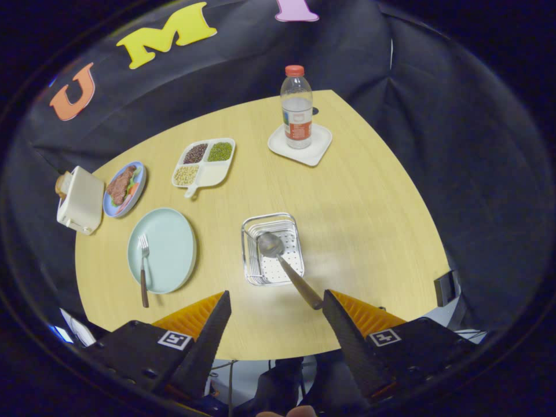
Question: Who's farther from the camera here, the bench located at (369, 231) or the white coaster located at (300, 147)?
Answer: white coaster

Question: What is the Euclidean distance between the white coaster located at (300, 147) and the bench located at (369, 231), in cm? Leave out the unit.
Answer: 25.7

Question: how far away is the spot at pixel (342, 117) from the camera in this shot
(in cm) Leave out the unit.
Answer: 46.5

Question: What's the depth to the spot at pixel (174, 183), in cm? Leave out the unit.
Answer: 40.6

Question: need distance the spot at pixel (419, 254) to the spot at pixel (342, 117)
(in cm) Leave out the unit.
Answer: 46.2

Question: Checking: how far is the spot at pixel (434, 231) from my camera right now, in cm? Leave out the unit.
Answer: 28.6

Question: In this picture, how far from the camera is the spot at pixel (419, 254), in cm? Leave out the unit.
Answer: 27.2

